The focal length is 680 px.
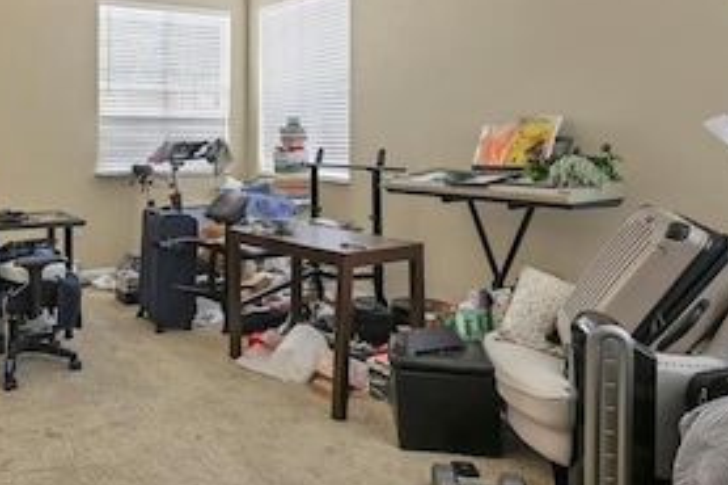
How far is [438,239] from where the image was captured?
15.6 feet

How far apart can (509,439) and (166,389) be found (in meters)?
1.52

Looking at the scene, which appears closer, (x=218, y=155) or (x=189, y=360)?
(x=189, y=360)

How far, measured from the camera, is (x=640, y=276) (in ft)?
8.95

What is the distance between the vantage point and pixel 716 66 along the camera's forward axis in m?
3.46

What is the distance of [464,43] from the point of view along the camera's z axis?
4.43 meters

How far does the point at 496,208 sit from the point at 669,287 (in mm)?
1763

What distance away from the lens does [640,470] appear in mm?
2397

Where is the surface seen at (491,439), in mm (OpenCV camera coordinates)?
(434, 749, 3013)

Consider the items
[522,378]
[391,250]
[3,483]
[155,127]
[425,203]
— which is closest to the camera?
[3,483]

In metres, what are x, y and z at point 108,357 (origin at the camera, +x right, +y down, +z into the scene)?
(-1.43, 0.65, 3.64)

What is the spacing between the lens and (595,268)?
3.00 metres

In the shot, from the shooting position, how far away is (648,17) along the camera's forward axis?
3.64 meters

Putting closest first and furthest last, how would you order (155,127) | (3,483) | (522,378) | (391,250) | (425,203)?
1. (3,483)
2. (522,378)
3. (391,250)
4. (425,203)
5. (155,127)

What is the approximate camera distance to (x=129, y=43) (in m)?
5.48

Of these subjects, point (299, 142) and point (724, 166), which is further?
point (299, 142)

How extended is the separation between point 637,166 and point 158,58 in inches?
151

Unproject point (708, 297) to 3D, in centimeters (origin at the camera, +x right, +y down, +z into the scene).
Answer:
(105, 15, 266)

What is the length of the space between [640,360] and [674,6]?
6.47 feet

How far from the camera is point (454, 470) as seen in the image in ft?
8.84

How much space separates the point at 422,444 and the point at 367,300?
4.06 ft

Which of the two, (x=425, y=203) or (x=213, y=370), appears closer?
(x=213, y=370)

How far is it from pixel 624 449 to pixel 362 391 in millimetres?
1417
